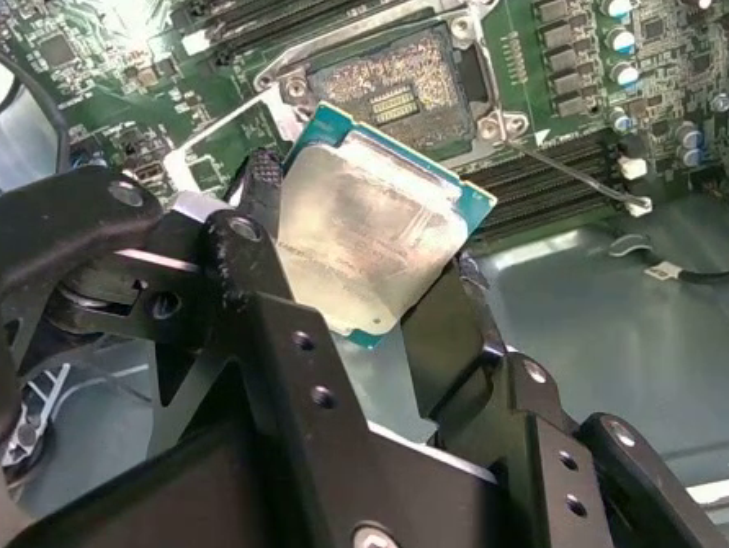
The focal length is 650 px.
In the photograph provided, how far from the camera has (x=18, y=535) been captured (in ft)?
0.19

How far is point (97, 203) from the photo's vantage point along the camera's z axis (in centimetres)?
9.5

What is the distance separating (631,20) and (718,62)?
0.142 feet

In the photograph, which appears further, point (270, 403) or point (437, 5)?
point (437, 5)

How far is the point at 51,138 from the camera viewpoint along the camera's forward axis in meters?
0.29

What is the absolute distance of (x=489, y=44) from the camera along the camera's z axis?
26.4 cm

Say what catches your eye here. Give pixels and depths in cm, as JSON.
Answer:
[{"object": "cpu", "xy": [365, 221], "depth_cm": 14.1}]

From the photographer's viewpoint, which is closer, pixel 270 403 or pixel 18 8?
pixel 270 403

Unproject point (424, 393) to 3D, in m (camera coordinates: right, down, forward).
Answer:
(0.012, 0.025, 0.138)

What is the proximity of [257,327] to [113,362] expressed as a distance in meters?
0.31

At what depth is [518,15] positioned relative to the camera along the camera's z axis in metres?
0.26

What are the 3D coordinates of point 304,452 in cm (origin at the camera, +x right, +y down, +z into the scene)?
(-0.6, 1.9, 6.9)

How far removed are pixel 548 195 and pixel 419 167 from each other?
0.18 metres

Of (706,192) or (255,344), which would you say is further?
(706,192)

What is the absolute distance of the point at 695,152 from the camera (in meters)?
0.29

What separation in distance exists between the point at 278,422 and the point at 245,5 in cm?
21.5

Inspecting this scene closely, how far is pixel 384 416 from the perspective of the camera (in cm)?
26.5

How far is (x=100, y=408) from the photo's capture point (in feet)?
1.11
